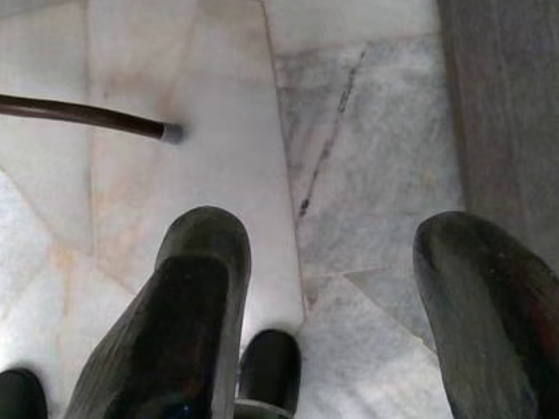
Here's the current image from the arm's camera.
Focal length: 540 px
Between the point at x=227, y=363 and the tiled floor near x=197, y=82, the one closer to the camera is the point at x=227, y=363.
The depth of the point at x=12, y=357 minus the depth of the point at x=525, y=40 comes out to 0.335 m.
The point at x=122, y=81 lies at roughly 0.707 m from the camera.
